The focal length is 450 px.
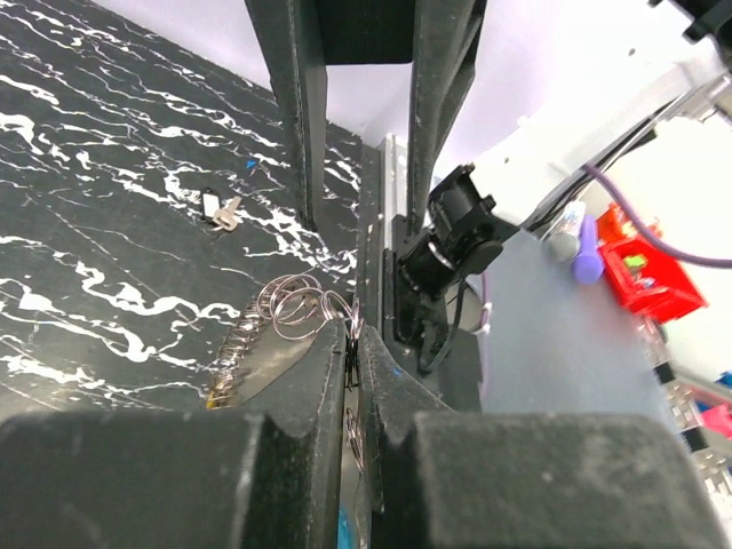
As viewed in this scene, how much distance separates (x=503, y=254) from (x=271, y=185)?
0.375 m

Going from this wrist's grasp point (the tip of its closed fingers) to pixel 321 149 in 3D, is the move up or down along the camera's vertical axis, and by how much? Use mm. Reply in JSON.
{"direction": "up", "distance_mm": 63}

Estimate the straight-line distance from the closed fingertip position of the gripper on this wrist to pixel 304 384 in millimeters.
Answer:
59

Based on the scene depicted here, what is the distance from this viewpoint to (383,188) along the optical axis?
2.101 feet

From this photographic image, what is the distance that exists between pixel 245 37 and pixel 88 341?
0.464 m

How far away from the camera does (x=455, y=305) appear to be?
553 millimetres

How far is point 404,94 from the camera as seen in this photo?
0.671 m

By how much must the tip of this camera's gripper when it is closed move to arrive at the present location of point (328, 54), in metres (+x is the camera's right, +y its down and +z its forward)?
(-0.009, -0.106, 0.025)

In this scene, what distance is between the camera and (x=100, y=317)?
1.088 feet

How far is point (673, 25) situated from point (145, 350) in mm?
456

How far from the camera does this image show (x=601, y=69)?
0.356 m

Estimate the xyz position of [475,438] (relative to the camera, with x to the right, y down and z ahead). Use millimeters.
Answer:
(9, 12, 34)

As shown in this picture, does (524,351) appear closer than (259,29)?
No

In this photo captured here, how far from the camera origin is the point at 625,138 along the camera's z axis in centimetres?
67.7

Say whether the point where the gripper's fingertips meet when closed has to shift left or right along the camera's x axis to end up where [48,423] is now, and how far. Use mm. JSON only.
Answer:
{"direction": "left", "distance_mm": 21}

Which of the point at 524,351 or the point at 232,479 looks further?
the point at 524,351

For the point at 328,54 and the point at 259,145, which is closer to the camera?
the point at 328,54

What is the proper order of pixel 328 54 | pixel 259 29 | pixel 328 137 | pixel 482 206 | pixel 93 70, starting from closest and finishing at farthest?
pixel 259 29, pixel 328 54, pixel 482 206, pixel 93 70, pixel 328 137

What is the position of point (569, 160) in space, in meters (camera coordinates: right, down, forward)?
(0.184, -0.102, 0.386)

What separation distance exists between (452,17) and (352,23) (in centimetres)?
5.4

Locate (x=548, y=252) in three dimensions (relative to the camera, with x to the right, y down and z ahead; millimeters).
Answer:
(329, -45, 770)

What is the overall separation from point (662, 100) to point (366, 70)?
0.398 meters

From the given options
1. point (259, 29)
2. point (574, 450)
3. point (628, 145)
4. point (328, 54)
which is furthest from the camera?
point (628, 145)

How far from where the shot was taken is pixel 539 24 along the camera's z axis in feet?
1.942

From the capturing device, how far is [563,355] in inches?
24.02

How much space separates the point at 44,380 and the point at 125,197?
0.598 ft

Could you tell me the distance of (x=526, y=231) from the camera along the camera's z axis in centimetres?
77.9
